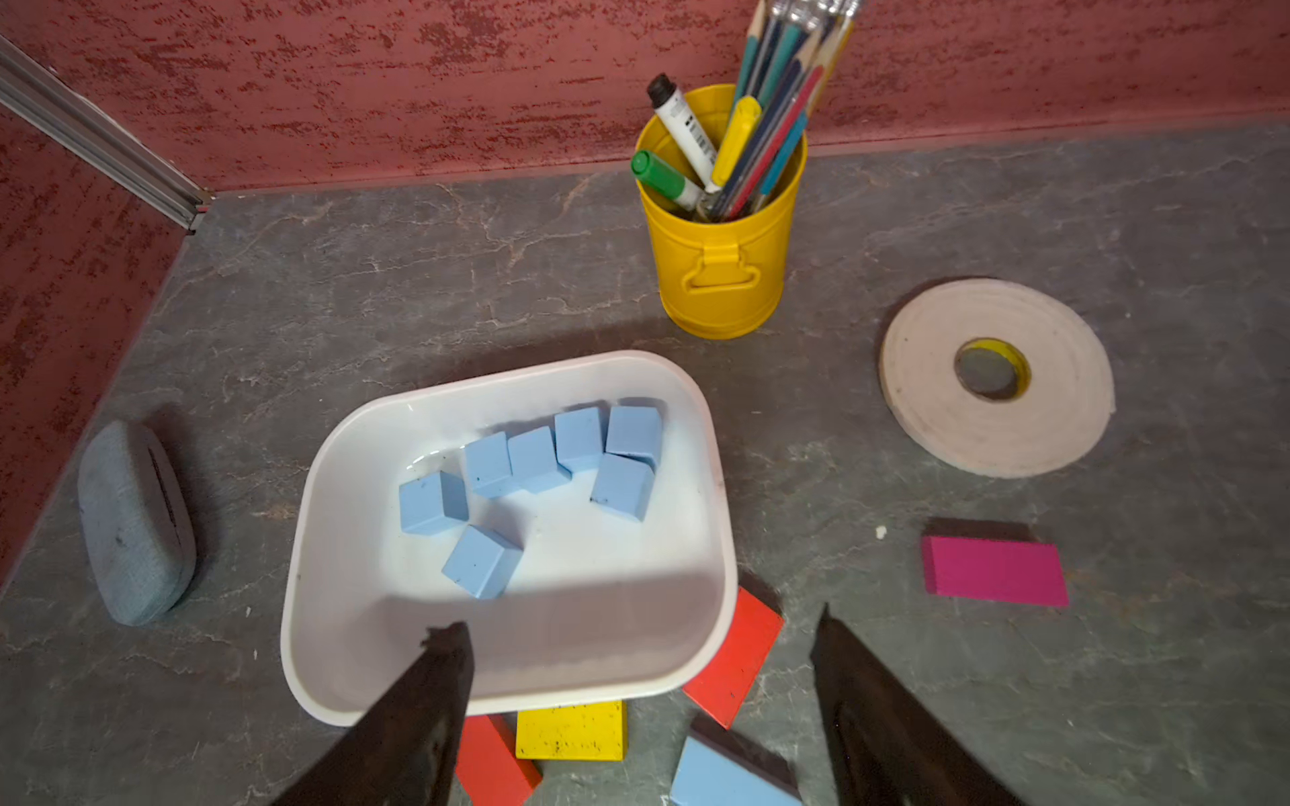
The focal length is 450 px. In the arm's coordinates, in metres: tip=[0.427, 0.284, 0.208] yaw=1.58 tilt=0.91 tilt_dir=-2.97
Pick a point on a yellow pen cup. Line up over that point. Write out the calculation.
Yellow pen cup: at (723, 279)
Spot straight below the gripper: (699, 633)
Offset right in the image ~ 0.025 m
Offset up in the image ~ 0.174 m
Image right, in the arm's axes = (cos(yaw), sin(yaw)) = (cos(1.58), sin(1.58)) = (-0.009, 1.000)
Image up, in the arm's axes = (-sin(yaw), cos(yaw)) = (-1.000, -0.009)
Move = offset right * image right + offset up * image up = 0.025 * (-0.009, 1.000) + 0.174 * (-1.000, -0.009) = (-0.174, 0.023) m
Goal = tip + move = (0.427, 0.284) + (-0.174, 0.023) = (0.253, 0.307) m
Length of the move = sqrt((-0.174)**2 + 0.023**2) = 0.176 m
Lined up before the move (within 0.02 m)? 0.176 >= 0.02, so no
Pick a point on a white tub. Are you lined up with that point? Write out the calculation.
White tub: at (719, 502)
Spot straight below the gripper: (699, 633)
Offset right in the image ~ 0.015 m
Offset up in the image ~ 0.055 m
Image right, in the arm's axes = (cos(yaw), sin(yaw)) = (cos(1.58), sin(1.58)) = (-0.009, 1.000)
Image up, in the arm's axes = (-sin(yaw), cos(yaw)) = (-1.000, -0.009)
Move = offset right * image right + offset up * image up = 0.015 * (-0.009, 1.000) + 0.055 * (-1.000, -0.009) = (-0.055, 0.015) m
Goal = tip + move = (0.427, 0.284) + (-0.055, 0.015) = (0.372, 0.299) m
Length of the move = sqrt((-0.055)**2 + 0.015**2) = 0.057 m
Lined up (within 0.02 m)? 0.057 >= 0.02, so no
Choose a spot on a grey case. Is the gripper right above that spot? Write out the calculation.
Grey case: at (132, 523)
Spot straight below the gripper: (699, 633)
Offset right in the image ~ -0.394 m
Offset up in the image ~ 0.060 m
Image right, in the arm's axes = (cos(yaw), sin(yaw)) = (cos(1.58), sin(1.58)) = (-0.009, 1.000)
Image up, in the arm's axes = (-sin(yaw), cos(yaw)) = (-1.000, -0.009)
Move = offset right * image right + offset up * image up = -0.394 * (-0.009, 1.000) + 0.060 * (-1.000, -0.009) = (-0.056, -0.395) m
Goal = tip + move = (0.427, 0.284) + (-0.056, -0.395) = (0.371, -0.111) m
Length of the move = sqrt((-0.056)**2 + (-0.395)**2) = 0.399 m
Lined up (within 0.02 m)? 0.399 >= 0.02, so no
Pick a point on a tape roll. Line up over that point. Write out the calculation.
Tape roll: at (994, 377)
Spot straight below the gripper: (699, 633)
Offset right in the image ~ 0.187 m
Offset up in the image ~ 0.135 m
Image right, in the arm's axes = (cos(yaw), sin(yaw)) = (cos(1.58), sin(1.58)) = (-0.009, 1.000)
Image up, in the arm's axes = (-sin(yaw), cos(yaw)) = (-1.000, -0.009)
Move = offset right * image right + offset up * image up = 0.187 * (-0.009, 1.000) + 0.135 * (-1.000, -0.009) = (-0.137, 0.186) m
Goal = tip + move = (0.427, 0.284) + (-0.137, 0.186) = (0.290, 0.470) m
Length of the move = sqrt((-0.137)**2 + 0.186**2) = 0.231 m
Lined up before the move (within 0.02 m)? 0.231 >= 0.02, so no
